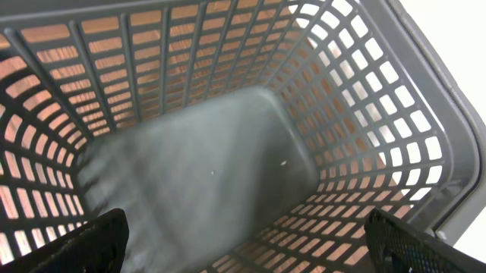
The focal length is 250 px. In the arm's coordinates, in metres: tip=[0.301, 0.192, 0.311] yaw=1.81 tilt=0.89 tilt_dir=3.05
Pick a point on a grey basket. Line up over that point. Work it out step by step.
Grey basket: pixel (380, 114)
Going straight down, the gripper lands at: (167, 229)
Gap right in the image ≈ 0.240 m
Gap up in the image ≈ 0.143 m
Image right, in the arm's axes = (cos(yaw), sin(yaw)) = (cos(1.81), sin(1.81)) = (-0.237, 0.972)
Image up, in the arm's axes = (-sin(yaw), cos(yaw)) = (-0.972, -0.237)
Move = gap right × image right + gap up × image up = 0.240 × (-0.237, 0.972) + 0.143 × (-0.972, -0.237) = (-0.196, 0.199) m
Goal = tip + move = (0.301, 0.192) + (-0.196, 0.199) = (0.105, 0.391) m
Length of the move = √((-0.196)² + 0.199²) = 0.279 m
Lined up before the move (within 0.02 m)? 0.279 ≥ 0.02, so no
